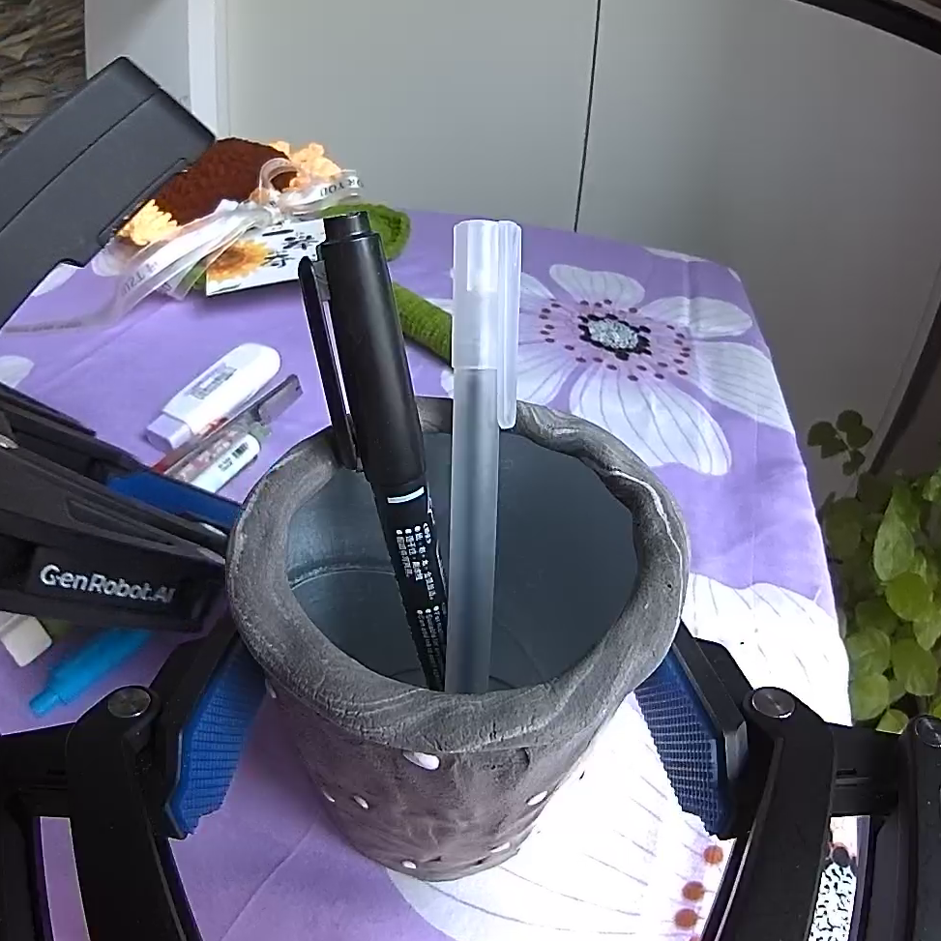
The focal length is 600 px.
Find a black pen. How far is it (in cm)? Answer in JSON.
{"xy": [366, 327], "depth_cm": 8.7}
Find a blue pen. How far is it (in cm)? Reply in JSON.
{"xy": [107, 650], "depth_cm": 15.2}
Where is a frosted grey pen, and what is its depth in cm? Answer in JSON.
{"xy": [484, 348], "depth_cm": 10.1}
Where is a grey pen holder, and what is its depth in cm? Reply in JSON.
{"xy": [435, 784], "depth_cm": 7.0}
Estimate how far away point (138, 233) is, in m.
0.400
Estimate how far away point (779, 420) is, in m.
0.292
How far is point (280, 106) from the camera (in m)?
0.734
